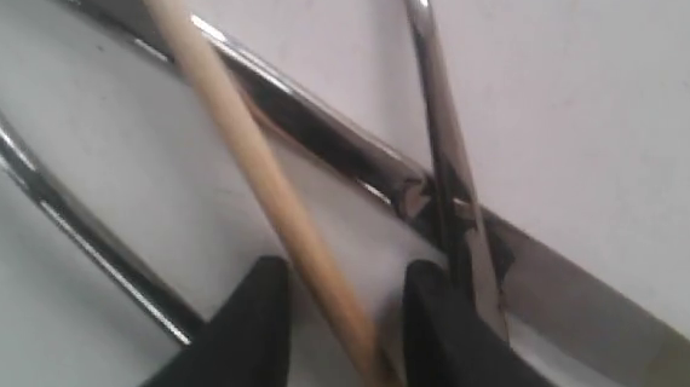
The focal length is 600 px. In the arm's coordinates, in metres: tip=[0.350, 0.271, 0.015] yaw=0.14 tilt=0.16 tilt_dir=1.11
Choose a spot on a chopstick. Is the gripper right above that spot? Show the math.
Chopstick: at (208, 98)
Where the gripper would land: (344, 338)
Gap right in the picture: about -0.026 m
Gap up in the picture: about 0.047 m
Picture right, in the arm's axes = (cos(yaw), sin(yaw)) = (cos(0.14), sin(0.14)) = (0.990, 0.140)
Picture up, in the arm's axes = (-sin(yaw), cos(yaw)) = (-0.140, 0.990)
Move = gap right * picture right + gap up * picture up = -0.026 * (0.990, 0.140) + 0.047 * (-0.140, 0.990) = (-0.032, 0.043) m
Goal = tip + move = (0.350, 0.271) + (-0.032, 0.043) = (0.318, 0.314) m
Length of the move = sqrt((-0.032)^2 + 0.043^2) = 0.054 m
Lined up (within 0.02 m)? 0.054 >= 0.02, so no
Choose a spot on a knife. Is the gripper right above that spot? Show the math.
Knife: at (591, 325)
Where the gripper would land: (344, 338)
Gap right in the picture: about 0.053 m
Gap up in the picture: about 0.001 m
Picture right, in the arm's axes = (cos(yaw), sin(yaw)) = (cos(0.14), sin(0.14)) = (0.990, 0.140)
Picture up, in the arm's axes = (-sin(yaw), cos(yaw)) = (-0.140, 0.990)
Move = gap right * picture right + gap up * picture up = 0.053 * (0.990, 0.140) + 0.001 * (-0.140, 0.990) = (0.052, 0.008) m
Goal = tip + move = (0.350, 0.271) + (0.052, 0.008) = (0.402, 0.279) m
Length of the move = sqrt(0.052^2 + 0.008^2) = 0.053 m
Lined up (within 0.02 m)? 0.053 >= 0.02, so no
